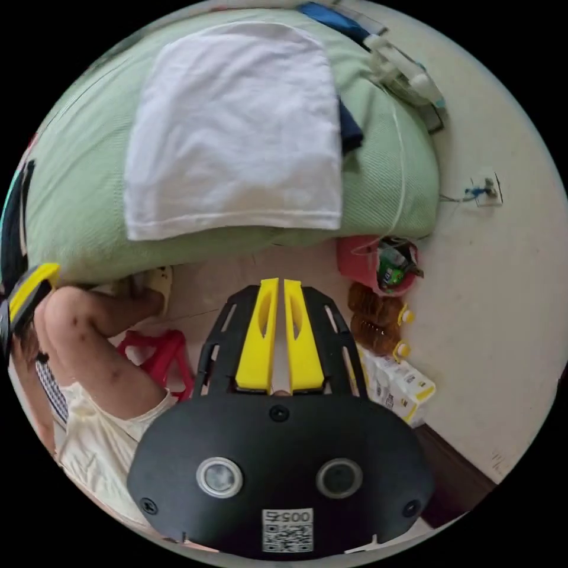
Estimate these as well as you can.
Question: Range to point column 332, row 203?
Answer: 13.1 centimetres

